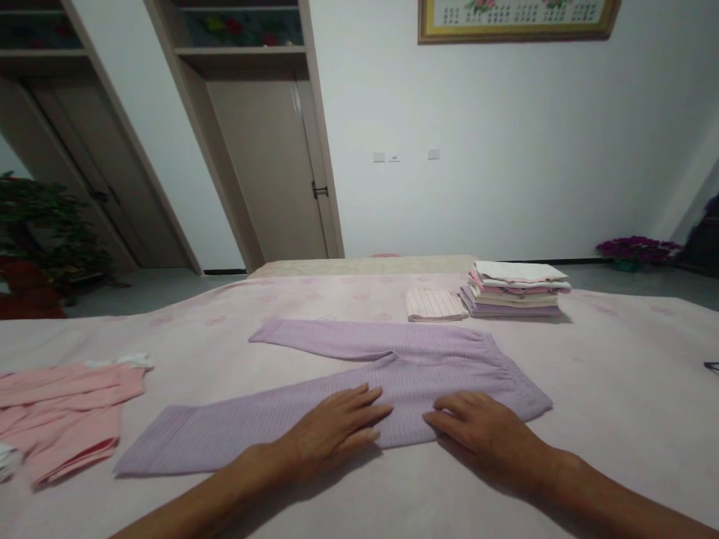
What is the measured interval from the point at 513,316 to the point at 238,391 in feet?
2.001

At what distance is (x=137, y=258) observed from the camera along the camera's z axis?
2.499 m

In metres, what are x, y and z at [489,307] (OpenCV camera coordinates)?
(0.325, 0.124, 0.549)

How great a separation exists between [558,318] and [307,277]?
81.9 centimetres

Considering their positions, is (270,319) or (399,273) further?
(399,273)

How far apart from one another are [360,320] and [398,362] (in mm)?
190

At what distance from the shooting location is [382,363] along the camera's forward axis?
440 millimetres

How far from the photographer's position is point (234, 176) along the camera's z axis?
6.241 ft

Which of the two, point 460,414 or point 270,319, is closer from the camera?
point 460,414

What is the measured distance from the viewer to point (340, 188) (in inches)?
120.00

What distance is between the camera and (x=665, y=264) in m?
1.663

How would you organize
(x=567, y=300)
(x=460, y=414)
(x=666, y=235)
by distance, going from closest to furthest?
(x=460, y=414) < (x=567, y=300) < (x=666, y=235)

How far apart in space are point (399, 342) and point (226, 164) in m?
2.091

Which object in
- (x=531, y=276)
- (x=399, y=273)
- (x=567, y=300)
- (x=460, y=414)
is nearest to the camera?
(x=460, y=414)

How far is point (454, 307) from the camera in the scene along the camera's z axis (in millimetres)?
600

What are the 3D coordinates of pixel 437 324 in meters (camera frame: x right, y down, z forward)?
(0.192, 0.178, 0.556)

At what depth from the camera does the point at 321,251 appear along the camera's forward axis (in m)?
2.378

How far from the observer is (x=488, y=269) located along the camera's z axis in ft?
1.774

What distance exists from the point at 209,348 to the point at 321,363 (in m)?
0.279

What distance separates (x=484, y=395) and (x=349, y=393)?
8.08 inches

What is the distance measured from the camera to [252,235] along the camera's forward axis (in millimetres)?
2150

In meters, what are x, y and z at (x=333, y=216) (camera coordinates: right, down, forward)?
(-0.207, -0.589, 1.963)
